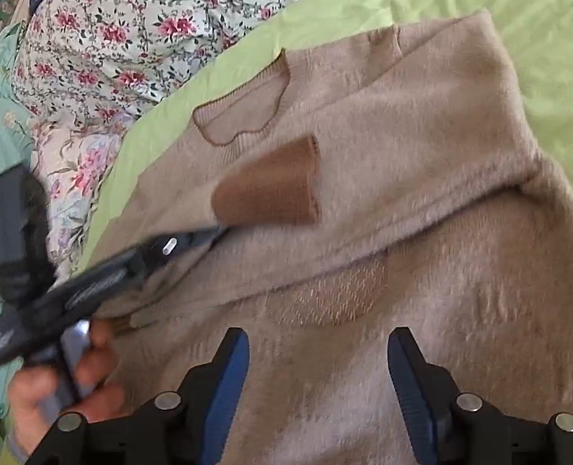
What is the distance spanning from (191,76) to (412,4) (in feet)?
1.294

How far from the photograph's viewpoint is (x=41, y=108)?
0.610 metres

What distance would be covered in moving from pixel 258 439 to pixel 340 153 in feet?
0.622

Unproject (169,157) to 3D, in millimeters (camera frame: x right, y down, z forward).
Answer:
(-146, -94, 412)

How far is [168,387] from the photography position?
0.230 meters

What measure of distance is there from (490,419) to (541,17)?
273 millimetres

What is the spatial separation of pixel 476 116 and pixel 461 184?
0.048m

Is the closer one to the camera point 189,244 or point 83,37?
point 189,244

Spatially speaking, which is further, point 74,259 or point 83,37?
point 74,259

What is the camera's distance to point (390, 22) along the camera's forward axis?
0.279m

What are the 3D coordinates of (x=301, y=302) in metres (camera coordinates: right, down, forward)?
(0.008, 0.040, 0.197)

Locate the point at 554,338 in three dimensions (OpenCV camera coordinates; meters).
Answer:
(0.095, 0.037, 0.093)

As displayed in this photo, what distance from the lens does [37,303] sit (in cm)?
15.3

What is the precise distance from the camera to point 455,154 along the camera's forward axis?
0.535 ft

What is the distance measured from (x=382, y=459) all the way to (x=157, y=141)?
504mm

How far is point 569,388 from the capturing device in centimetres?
8.0

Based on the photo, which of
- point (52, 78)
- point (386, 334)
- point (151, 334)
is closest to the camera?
point (386, 334)

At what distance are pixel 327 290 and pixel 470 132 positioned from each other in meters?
0.116

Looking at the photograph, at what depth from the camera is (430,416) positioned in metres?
0.068

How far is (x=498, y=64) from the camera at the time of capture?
170mm

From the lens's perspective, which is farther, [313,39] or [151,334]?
[313,39]

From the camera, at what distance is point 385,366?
14.0 centimetres

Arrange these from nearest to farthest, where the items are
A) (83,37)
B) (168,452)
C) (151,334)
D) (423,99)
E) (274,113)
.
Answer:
(168,452) → (423,99) → (151,334) → (274,113) → (83,37)
